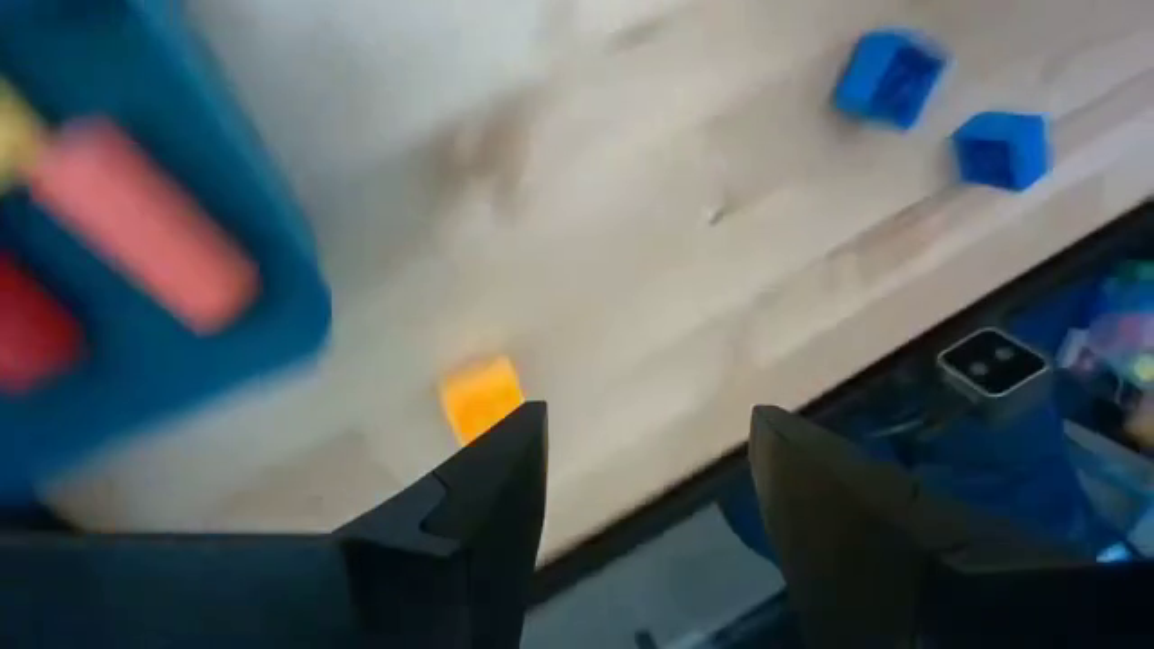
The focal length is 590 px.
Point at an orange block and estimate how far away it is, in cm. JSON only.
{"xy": [480, 395], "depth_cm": 25.3}
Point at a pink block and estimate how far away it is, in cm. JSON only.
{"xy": [146, 220], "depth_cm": 18.0}
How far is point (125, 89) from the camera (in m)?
0.182
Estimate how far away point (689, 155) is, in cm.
26.0
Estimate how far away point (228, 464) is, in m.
0.253
